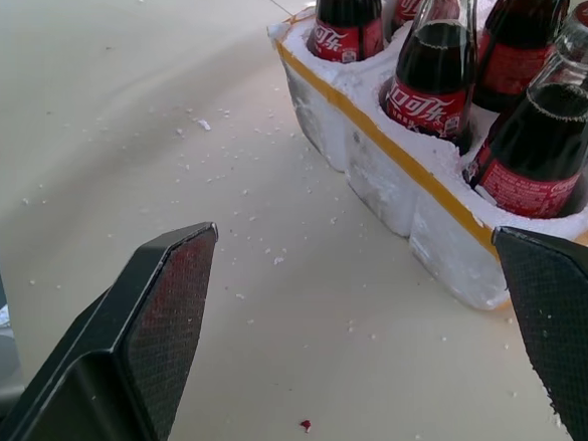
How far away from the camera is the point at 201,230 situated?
9.3cm

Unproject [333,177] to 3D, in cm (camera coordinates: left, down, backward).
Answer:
(-3.5, -3.8, -34.7)

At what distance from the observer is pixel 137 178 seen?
1.210ft

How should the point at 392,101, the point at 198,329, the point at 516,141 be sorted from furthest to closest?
the point at 392,101
the point at 516,141
the point at 198,329

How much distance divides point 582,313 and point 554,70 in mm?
139

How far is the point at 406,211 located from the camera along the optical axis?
10.20 inches

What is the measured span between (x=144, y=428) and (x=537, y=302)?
0.08m

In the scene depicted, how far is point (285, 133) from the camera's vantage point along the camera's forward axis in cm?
38.6

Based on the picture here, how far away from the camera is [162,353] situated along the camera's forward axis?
0.07 metres

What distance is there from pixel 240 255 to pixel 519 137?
0.21 metres

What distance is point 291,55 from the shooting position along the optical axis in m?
0.28

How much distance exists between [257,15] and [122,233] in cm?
34.2

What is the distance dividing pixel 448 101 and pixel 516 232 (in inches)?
6.25

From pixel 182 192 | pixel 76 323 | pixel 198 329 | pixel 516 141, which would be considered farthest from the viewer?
pixel 182 192

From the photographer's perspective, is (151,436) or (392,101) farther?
(392,101)

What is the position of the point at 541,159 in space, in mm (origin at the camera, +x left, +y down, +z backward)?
(-115, -28, -181)

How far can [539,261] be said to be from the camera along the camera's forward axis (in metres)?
0.08

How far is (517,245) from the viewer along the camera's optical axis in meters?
0.09

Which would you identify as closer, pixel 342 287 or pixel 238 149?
pixel 342 287

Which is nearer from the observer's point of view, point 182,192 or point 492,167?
point 492,167

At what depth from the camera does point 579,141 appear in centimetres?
17.3

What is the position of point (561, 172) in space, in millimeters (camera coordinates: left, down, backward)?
(-125, -23, -182)

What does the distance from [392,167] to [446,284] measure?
0.09 metres
